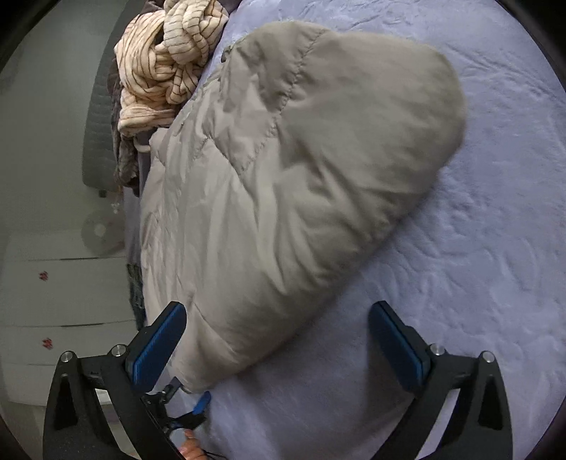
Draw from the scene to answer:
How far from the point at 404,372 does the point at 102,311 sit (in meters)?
2.30

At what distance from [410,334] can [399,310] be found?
0.077 ft

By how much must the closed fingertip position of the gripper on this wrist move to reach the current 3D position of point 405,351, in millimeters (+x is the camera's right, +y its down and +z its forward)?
(47, 5, -66)

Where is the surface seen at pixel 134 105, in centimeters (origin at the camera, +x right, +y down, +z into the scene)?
(-31.1, -29.3, 33.2)

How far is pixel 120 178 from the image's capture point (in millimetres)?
483

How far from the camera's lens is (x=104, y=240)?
67.92 inches

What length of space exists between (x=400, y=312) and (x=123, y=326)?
7.267ft

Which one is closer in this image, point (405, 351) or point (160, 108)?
point (405, 351)

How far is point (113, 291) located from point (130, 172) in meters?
1.81

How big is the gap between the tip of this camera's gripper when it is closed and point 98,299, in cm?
225.8

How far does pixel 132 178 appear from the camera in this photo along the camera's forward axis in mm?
505

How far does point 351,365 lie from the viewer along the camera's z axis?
0.346 feet

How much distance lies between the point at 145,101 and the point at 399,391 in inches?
23.76

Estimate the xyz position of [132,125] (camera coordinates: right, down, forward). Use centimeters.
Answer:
(-31.4, -24.9, 34.5)

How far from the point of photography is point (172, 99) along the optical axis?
1.236ft

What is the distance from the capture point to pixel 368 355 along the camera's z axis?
0.10 meters

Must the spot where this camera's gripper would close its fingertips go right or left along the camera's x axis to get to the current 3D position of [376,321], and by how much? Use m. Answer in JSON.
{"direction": "right", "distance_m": 0.048}

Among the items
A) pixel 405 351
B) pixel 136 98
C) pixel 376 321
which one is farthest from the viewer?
pixel 136 98

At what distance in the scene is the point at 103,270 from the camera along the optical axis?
168.7 cm

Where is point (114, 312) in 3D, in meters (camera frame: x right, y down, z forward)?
(-1.541, 0.693, 1.543)

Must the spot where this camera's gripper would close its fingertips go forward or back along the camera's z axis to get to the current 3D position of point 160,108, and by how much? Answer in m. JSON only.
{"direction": "forward", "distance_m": 0.262}

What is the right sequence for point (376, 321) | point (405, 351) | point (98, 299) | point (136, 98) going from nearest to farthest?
1. point (405, 351)
2. point (376, 321)
3. point (136, 98)
4. point (98, 299)

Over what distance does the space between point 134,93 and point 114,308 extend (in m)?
2.01

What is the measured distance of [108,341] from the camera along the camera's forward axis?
1355 mm

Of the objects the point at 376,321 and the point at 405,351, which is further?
the point at 376,321

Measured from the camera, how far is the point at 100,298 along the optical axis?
1.52 m
